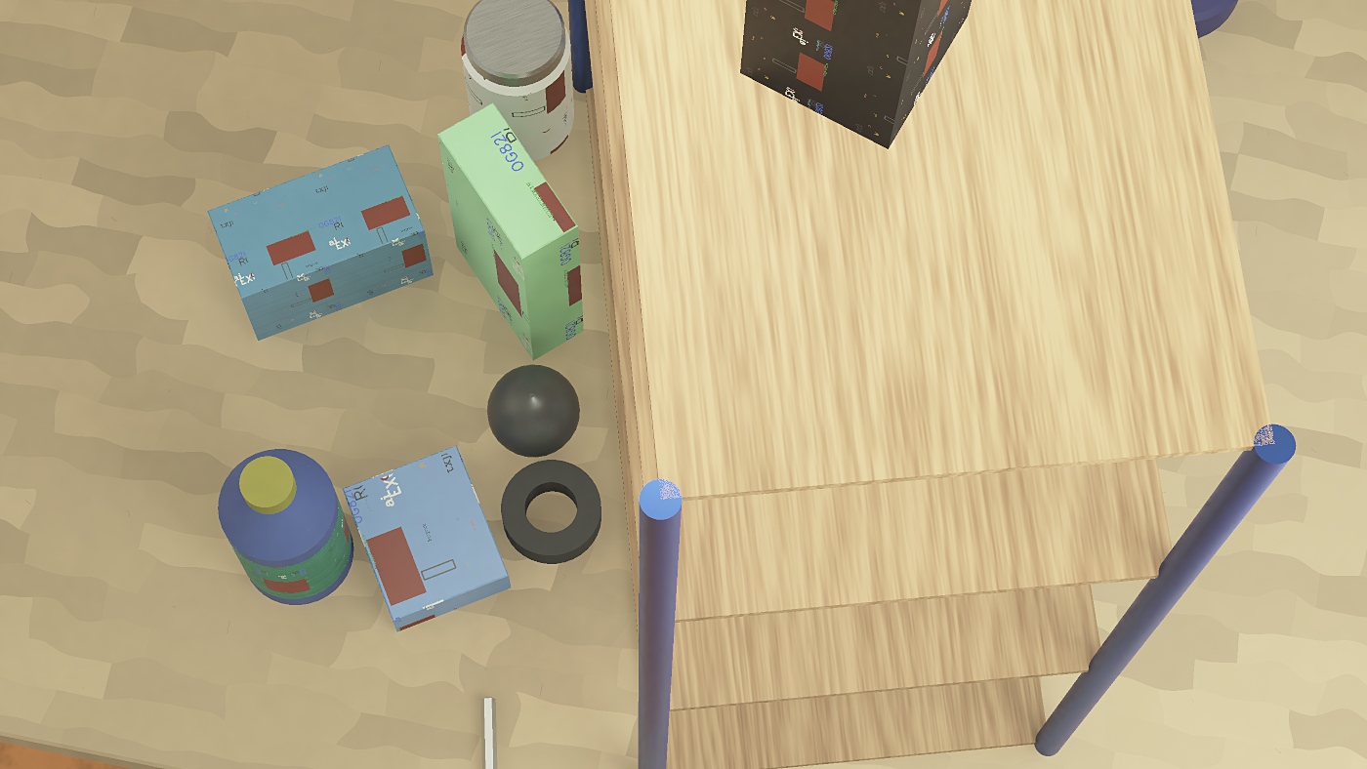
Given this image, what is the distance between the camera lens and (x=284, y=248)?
1510 millimetres

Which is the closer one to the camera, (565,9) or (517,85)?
(517,85)

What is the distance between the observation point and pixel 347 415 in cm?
155.1

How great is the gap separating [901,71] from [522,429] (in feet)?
1.996

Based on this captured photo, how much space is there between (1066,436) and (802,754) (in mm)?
562

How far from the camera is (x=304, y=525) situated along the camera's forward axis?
4.631 ft

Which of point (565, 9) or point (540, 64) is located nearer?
point (540, 64)

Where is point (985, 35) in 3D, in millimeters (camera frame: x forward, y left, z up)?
(1017, -123, 143)

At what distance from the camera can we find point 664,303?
3.198 ft

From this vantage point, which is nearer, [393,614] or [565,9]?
[393,614]

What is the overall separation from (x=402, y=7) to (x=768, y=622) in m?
0.553

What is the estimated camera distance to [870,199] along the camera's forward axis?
99.2 centimetres

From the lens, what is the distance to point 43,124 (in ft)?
5.300

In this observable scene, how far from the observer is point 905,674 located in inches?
51.43

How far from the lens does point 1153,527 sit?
1142mm

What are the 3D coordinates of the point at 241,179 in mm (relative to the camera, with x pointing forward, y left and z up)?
(1605, 285, 132)

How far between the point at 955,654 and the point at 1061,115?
395mm
